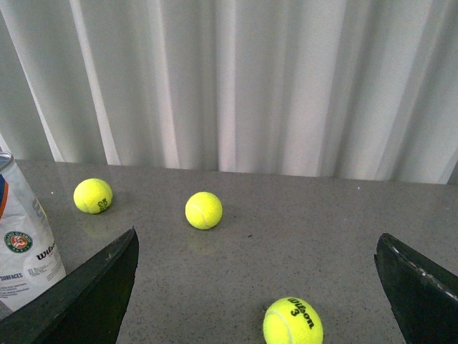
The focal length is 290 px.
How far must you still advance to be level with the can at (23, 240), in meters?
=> 0.149 m.
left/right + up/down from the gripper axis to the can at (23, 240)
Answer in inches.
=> 9.0 in left, 5.5 in down.
